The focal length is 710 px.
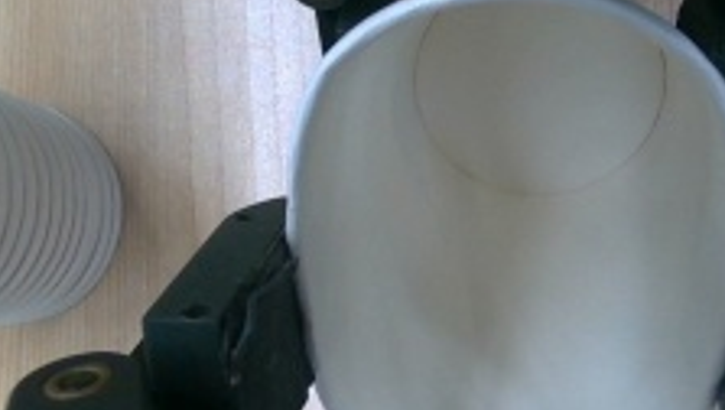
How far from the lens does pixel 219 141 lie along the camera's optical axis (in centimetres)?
24.1

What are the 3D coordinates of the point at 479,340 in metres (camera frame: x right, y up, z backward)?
(0.021, -0.024, -0.123)

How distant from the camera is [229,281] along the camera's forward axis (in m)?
0.084

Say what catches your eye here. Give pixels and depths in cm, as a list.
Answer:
- white paper cup (534, 274): 13.5 cm

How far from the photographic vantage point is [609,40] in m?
0.130

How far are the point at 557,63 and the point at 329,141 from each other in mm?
60

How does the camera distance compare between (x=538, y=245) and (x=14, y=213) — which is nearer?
(x=538, y=245)

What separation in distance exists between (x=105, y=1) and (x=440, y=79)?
0.154 metres

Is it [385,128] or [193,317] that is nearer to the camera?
[193,317]

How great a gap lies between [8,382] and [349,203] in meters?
0.188

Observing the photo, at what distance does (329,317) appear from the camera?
0.337ft

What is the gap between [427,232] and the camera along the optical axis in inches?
5.40

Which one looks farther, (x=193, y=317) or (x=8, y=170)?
(x=8, y=170)

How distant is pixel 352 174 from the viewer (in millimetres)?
112

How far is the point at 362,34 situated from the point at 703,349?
0.062m

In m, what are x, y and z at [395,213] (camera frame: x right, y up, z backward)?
(0.006, -0.002, -0.130)

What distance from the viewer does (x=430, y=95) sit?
0.150m

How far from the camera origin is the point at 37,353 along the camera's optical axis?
246 millimetres
